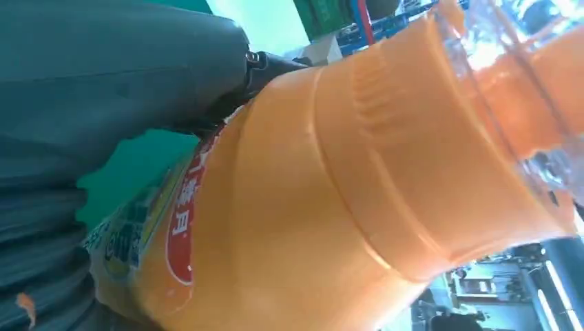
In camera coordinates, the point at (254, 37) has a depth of 77 centimetres.
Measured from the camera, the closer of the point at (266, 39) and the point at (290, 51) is the point at (266, 39).
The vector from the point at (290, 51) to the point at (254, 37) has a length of 24 centimetres.
